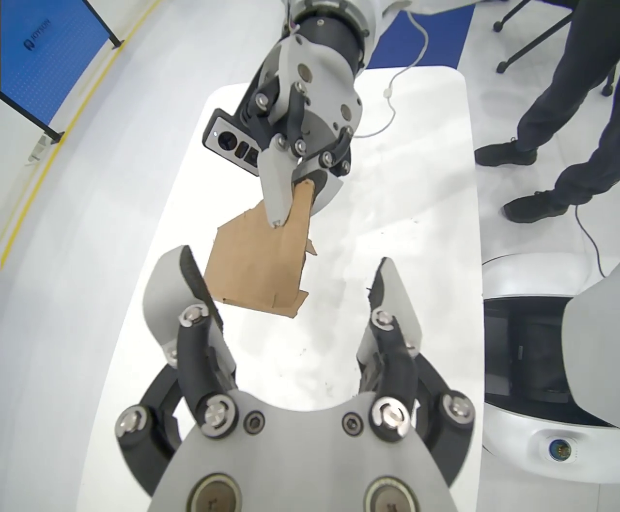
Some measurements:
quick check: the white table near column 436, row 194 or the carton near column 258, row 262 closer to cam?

carton

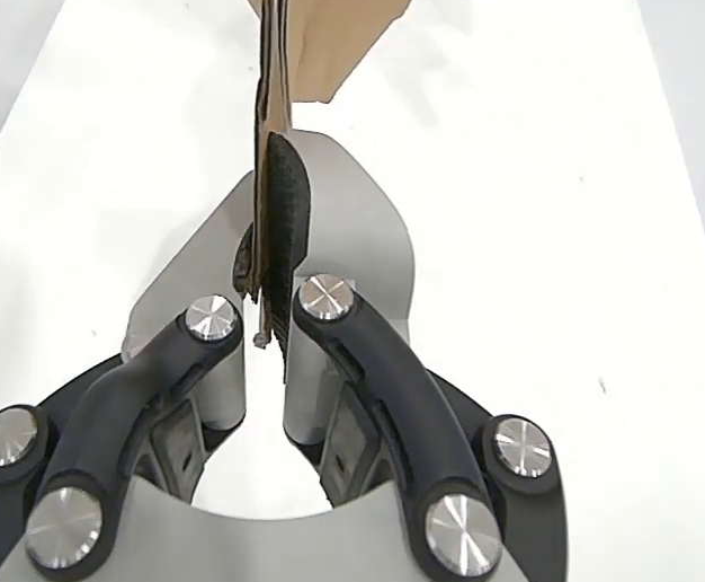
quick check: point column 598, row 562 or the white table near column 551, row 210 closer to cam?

point column 598, row 562

